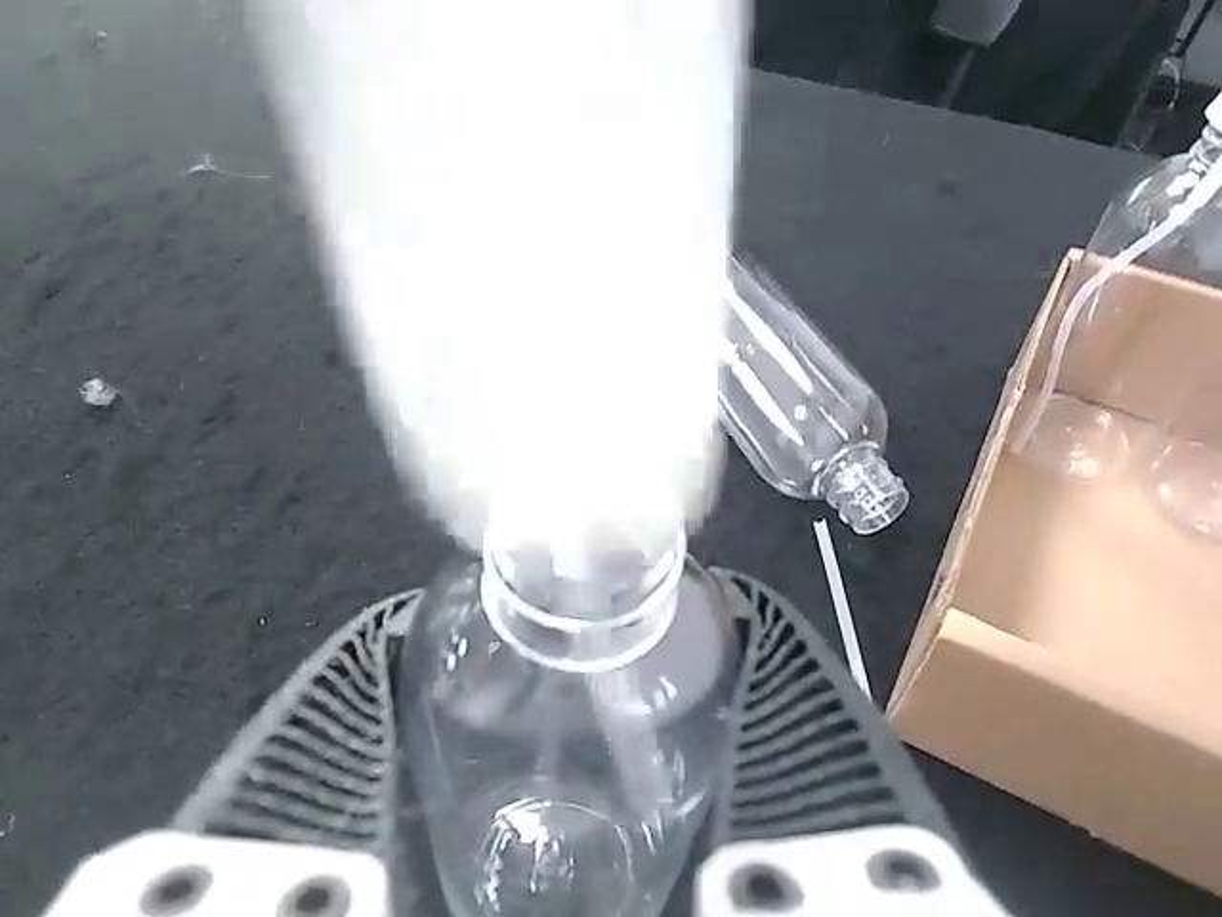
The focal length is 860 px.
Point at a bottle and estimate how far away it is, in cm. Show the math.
Location: (804, 419)
Edge pixels: (726, 334), (895, 516)
Size in pixels = sqrt((895 - 726)^2 + (516 - 334)^2) = 248 px
Actual size: about 7.6 cm
Depth = focal length * actual size / size in pixels = 860 * 7.6 / 248 = 26.4 cm
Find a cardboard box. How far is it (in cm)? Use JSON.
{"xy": [1062, 669], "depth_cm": 17.1}
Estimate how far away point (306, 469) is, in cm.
26.6
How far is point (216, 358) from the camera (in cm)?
29.3
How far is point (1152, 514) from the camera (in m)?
0.25
